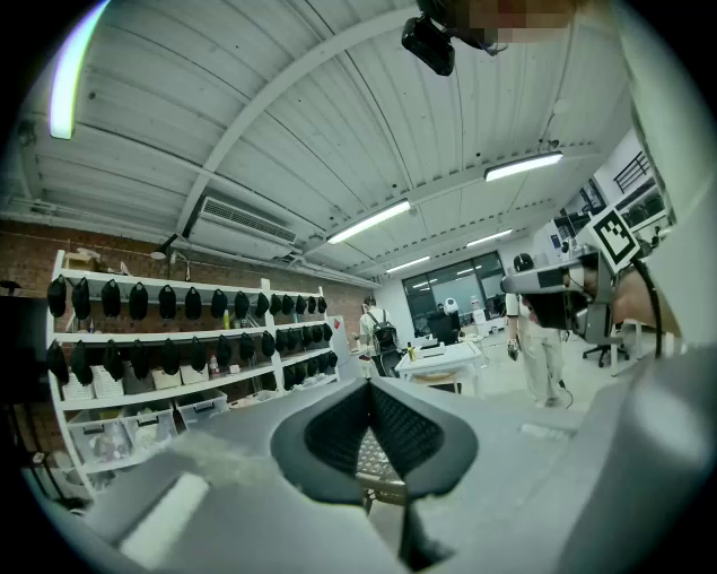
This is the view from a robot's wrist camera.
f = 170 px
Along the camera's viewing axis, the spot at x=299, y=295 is 2.2m out.
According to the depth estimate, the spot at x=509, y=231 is 3.2m from the camera.
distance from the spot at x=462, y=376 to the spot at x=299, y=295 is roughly 2.1m
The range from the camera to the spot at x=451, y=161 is 1.7m.
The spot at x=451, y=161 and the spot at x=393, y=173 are 0.7m apart.
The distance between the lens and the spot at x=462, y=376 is 1.3m.
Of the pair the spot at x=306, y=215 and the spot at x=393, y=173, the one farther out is the spot at x=306, y=215.
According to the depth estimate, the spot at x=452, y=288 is 5.0m from the camera.
